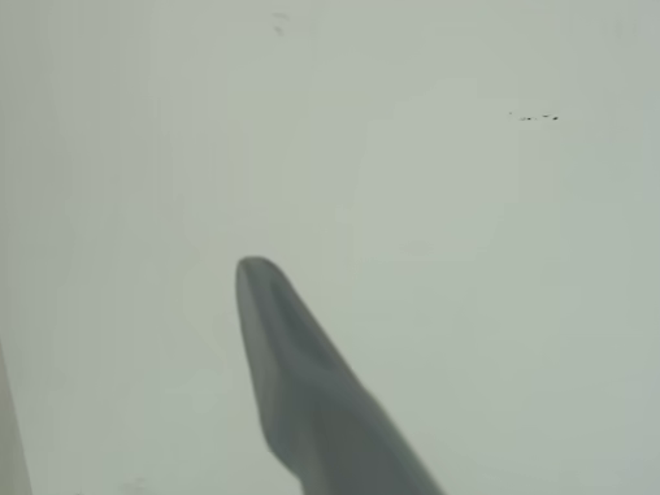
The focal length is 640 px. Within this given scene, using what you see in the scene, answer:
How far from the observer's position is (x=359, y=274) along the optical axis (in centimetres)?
76.0

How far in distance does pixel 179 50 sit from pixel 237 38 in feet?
0.169

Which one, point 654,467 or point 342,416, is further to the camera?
point 654,467

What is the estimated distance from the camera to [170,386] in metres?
0.810

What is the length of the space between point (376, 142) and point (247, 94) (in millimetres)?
139

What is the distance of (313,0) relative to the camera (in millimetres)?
566

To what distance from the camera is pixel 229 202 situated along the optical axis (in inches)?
26.14

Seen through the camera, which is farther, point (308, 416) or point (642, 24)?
point (642, 24)

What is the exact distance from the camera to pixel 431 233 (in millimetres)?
746

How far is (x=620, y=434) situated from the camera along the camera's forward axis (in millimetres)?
1027

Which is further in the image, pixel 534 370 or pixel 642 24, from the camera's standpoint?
pixel 534 370

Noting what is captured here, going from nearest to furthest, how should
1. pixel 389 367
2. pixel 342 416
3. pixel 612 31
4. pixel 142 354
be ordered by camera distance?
pixel 342 416 < pixel 612 31 < pixel 142 354 < pixel 389 367

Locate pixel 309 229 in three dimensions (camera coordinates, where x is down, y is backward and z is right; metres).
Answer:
(-0.019, -0.706, -0.023)

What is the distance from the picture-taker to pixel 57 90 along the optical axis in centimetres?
55.1

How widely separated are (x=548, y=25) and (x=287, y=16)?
0.232 m

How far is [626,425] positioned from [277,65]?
737 mm

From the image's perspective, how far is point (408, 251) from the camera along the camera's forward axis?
756 mm

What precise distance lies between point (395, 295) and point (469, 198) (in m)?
0.141

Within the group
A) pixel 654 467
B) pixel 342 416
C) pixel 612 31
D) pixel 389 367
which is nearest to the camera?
pixel 342 416

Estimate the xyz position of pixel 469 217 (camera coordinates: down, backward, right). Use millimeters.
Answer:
(-32, -744, 140)

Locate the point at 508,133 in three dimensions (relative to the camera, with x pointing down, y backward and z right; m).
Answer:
(-0.111, -0.692, 0.166)

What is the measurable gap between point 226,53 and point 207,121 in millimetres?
68

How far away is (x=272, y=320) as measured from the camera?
93 mm
